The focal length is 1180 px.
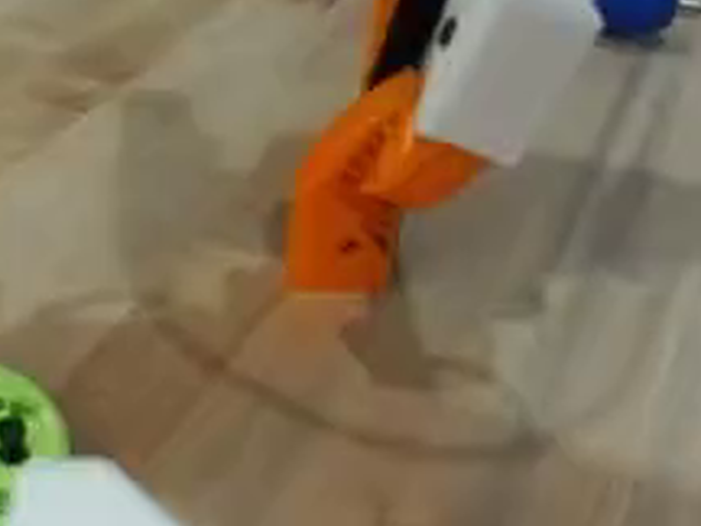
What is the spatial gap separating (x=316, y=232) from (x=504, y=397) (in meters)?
0.093

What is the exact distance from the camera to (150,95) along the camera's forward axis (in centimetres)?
56.8

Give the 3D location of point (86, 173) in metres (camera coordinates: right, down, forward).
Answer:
(-0.113, -0.038, 0.506)

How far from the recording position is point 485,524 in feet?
1.231

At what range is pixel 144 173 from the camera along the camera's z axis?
512 millimetres

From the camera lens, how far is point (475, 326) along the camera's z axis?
45.8 centimetres

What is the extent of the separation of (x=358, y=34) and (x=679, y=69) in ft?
0.601

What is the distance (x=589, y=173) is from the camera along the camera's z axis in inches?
22.21

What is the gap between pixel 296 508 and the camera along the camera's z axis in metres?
0.370

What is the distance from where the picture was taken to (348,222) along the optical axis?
0.443 m

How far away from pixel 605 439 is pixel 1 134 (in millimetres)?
292

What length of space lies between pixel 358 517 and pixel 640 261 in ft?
0.668

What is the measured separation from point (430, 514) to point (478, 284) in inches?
5.14

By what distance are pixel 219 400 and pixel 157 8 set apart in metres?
0.313

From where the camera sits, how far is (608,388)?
0.438 metres

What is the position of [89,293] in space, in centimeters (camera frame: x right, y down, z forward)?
(-9.8, 1.2, 44.1)

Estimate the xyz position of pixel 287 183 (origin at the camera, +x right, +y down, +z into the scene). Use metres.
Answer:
(-0.028, -0.035, 0.523)

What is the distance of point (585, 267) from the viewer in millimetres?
500
